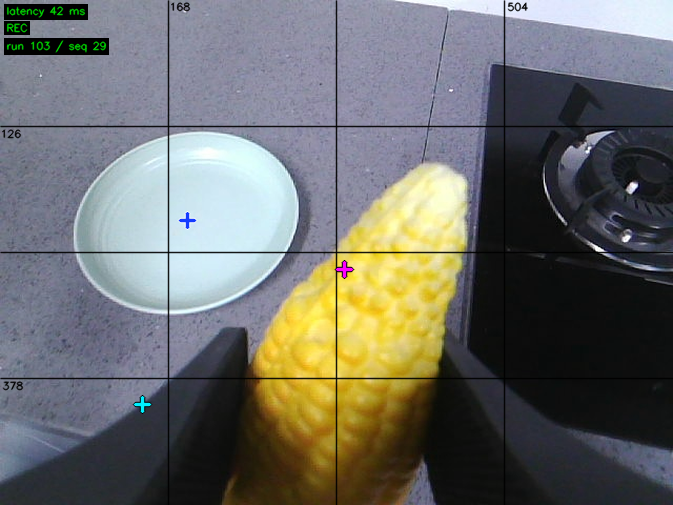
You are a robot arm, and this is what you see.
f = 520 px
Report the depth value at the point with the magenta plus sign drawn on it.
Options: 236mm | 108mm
108mm

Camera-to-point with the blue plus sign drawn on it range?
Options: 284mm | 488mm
488mm

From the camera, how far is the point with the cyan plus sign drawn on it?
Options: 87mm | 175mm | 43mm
87mm

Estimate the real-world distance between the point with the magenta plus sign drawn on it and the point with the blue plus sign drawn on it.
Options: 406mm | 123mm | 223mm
406mm

